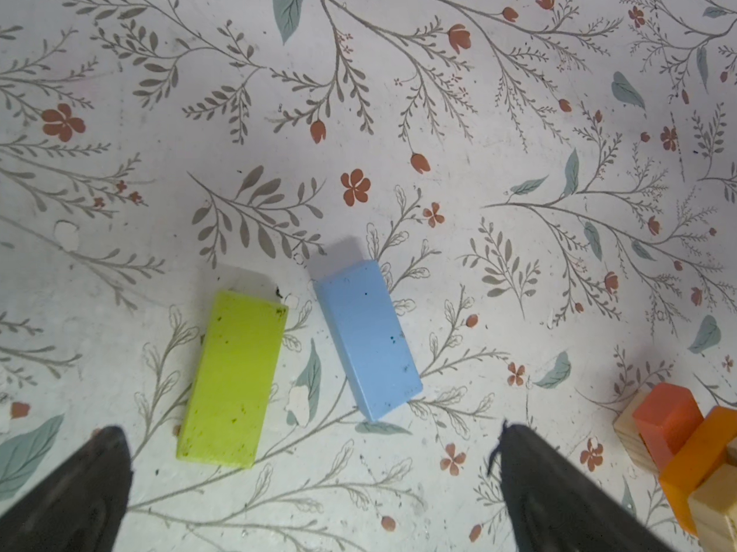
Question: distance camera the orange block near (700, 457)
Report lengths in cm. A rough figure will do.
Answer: 19 centimetres

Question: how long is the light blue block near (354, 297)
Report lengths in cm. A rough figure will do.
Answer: 6 centimetres

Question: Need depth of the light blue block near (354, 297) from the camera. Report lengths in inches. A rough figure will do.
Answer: 7 inches

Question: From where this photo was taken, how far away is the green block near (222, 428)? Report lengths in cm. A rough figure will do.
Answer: 15 centimetres

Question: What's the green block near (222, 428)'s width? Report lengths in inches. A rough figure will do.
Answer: 1 inch

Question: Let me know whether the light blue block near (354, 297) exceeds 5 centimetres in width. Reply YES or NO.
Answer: NO

